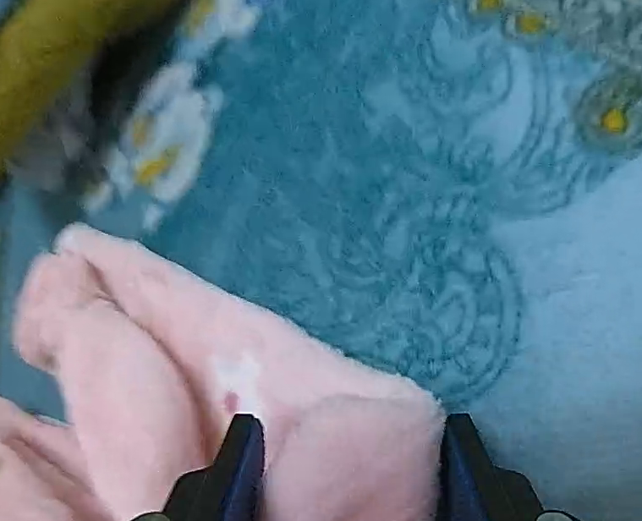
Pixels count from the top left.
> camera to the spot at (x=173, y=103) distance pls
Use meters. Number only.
0.266
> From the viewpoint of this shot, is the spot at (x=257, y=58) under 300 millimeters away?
yes
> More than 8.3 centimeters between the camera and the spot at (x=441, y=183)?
yes
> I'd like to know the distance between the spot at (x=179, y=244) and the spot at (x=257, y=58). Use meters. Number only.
0.089
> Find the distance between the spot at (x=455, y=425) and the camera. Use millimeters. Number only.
106
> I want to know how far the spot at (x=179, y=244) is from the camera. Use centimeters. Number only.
22.8
